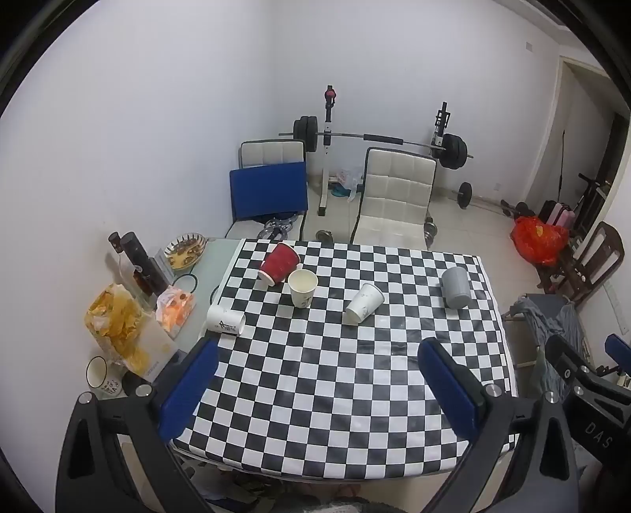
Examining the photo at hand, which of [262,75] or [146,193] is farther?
[262,75]

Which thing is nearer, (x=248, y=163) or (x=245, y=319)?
(x=245, y=319)

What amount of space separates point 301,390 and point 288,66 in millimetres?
2357

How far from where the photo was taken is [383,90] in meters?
1.710

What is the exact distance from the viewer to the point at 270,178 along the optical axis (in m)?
1.311

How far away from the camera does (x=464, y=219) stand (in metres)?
2.169

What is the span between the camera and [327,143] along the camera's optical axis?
6.278 feet

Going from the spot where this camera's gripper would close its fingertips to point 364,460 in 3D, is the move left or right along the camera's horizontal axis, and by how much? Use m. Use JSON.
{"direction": "right", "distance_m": 0.103}

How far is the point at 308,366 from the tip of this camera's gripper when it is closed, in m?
0.462

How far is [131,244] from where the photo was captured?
0.482 m

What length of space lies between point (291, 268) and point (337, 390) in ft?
1.204

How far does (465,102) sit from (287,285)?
7.998 ft

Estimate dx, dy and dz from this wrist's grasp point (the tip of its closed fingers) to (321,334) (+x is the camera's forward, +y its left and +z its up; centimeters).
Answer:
(47.2, -1.1, -13.5)

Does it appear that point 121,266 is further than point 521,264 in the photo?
No

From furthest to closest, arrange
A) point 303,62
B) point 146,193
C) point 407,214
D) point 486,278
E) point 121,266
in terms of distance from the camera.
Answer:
1. point 303,62
2. point 407,214
3. point 486,278
4. point 146,193
5. point 121,266

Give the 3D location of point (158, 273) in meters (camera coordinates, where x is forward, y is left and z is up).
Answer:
(0.596, 0.460, -0.017)

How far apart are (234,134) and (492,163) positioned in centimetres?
262.6

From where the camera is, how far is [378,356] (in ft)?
1.833

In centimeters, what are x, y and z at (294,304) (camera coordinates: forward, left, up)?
(65.8, 6.3, -10.0)

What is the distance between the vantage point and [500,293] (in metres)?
1.540

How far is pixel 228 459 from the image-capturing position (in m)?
0.382

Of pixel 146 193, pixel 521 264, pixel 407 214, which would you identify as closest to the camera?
pixel 146 193

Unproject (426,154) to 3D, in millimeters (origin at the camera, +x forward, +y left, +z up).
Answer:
(2010, -1075, 1112)

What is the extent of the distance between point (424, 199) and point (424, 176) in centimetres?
14.2

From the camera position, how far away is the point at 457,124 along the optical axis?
1.813 m

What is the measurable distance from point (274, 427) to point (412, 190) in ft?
4.256

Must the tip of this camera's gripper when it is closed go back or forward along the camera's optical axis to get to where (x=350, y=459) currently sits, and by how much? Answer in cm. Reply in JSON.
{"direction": "forward", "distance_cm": 26.3}
